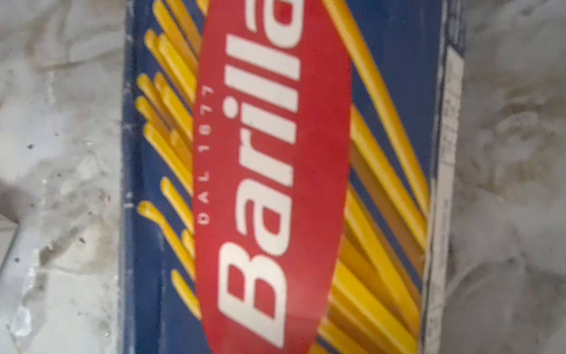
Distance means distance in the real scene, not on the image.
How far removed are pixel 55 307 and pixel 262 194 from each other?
0.090m

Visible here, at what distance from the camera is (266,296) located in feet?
0.270

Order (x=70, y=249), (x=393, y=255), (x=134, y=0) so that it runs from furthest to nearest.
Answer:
(x=70, y=249), (x=134, y=0), (x=393, y=255)

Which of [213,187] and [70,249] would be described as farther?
[70,249]

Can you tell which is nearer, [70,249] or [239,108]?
[239,108]

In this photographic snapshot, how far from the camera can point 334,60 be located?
8.0cm

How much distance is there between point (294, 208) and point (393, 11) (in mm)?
37

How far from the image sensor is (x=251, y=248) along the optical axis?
0.275 ft

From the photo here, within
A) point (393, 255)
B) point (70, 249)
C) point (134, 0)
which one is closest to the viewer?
point (393, 255)

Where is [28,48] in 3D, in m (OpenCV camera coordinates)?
(-0.070, -0.033, 0.145)

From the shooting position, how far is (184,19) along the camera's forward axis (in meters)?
0.092

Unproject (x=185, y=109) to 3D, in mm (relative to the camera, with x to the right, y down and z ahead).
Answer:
(-18, -12, 91)

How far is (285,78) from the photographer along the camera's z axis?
0.082 m

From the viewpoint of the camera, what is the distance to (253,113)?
0.084 metres

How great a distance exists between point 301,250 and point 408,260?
0.019 meters

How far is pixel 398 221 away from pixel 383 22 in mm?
33

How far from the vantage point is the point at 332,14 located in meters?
0.080

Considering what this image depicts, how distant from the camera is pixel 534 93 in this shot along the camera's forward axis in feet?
0.345

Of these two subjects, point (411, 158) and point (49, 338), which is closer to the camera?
point (411, 158)

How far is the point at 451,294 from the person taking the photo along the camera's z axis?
0.108 m

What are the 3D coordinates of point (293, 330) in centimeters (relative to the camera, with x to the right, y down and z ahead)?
(0.2, 2.7, 8.0)

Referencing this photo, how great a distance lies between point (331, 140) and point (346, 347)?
0.035 meters
